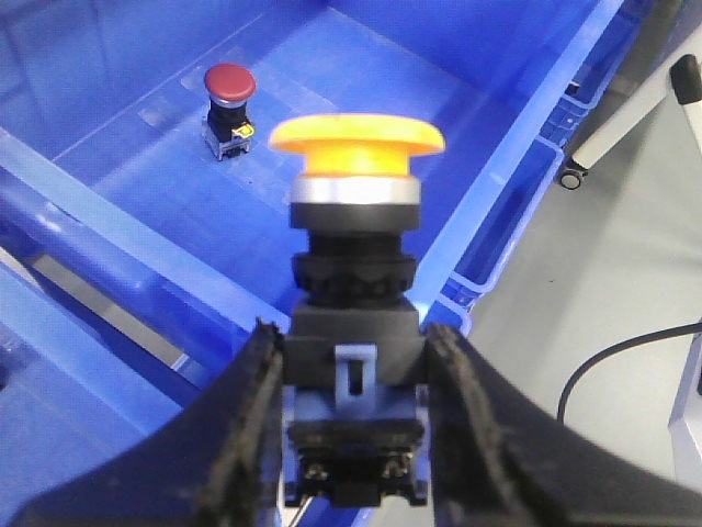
- What distance separates pixel [500, 434] from the camera? [inches]
- I'd say 3.1 inches.
- Checking: how far is pixel [468, 48] from my camera right now? [inches]
- The camera is 21.9 inches from pixel [468, 48].
- In this picture, how far from the camera is pixel [326, 100]? [inches]
- That's 21.1 inches.
